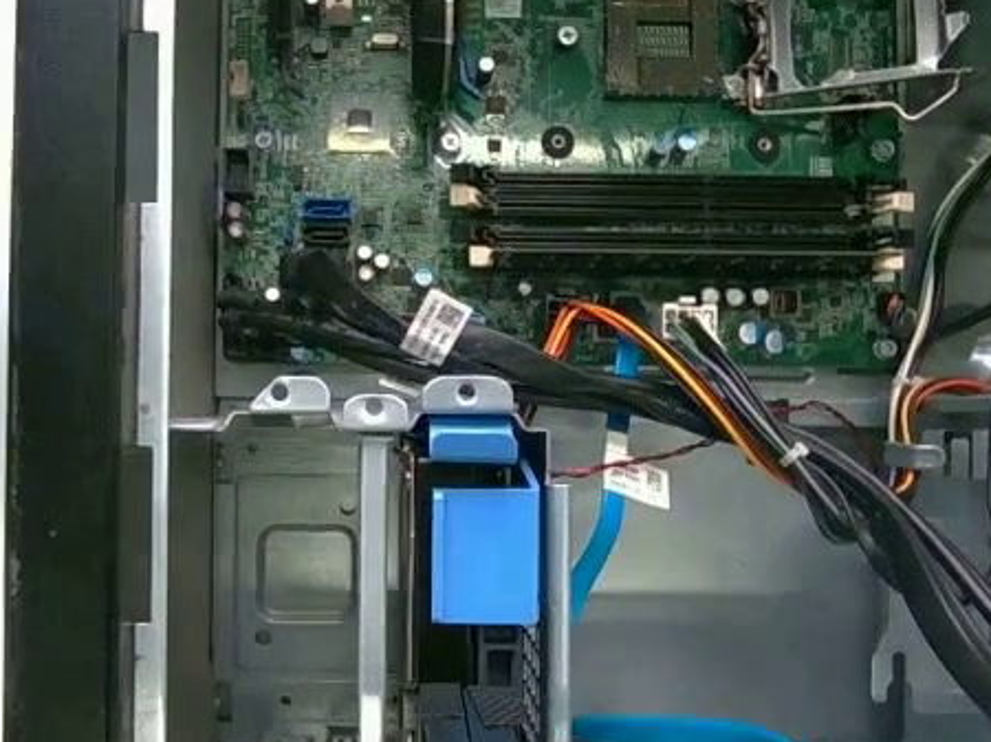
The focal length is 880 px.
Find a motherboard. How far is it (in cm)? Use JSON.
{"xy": [489, 86], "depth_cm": 31.4}
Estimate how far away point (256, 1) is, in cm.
31.2
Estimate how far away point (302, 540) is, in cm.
32.3
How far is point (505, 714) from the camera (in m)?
0.171
